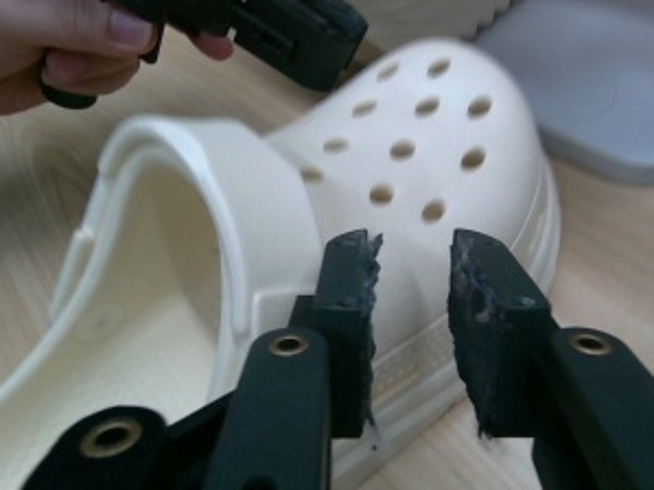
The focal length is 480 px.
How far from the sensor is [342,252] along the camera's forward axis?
89 millimetres

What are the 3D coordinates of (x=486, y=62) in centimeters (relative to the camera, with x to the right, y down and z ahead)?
(5.7, -6.5, 16.4)

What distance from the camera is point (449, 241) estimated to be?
0.445 ft

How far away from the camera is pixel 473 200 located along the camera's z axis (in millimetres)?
140

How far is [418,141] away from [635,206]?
0.104m

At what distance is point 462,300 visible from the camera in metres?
0.086

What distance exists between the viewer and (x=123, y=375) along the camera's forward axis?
0.197 meters

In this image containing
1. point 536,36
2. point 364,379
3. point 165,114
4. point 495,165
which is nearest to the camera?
point 364,379

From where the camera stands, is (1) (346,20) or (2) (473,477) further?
(1) (346,20)

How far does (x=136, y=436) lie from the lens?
2.33 inches

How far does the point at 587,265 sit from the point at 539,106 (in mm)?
85

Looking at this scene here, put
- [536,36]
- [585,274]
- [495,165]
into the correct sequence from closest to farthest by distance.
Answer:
[495,165], [585,274], [536,36]

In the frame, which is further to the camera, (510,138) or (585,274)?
(585,274)

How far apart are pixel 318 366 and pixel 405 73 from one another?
0.441 feet

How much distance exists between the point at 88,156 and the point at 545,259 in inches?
10.76

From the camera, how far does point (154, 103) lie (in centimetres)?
32.3

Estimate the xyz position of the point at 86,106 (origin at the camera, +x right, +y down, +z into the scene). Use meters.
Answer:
(-0.114, -0.066, 0.238)

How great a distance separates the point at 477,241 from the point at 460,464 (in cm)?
9.5

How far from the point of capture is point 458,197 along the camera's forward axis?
0.141 m

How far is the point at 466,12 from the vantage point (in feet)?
0.797

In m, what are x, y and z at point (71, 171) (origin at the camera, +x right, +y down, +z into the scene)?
(-0.154, -0.045, 0.304)

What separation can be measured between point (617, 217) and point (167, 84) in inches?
11.36

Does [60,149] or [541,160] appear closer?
[541,160]
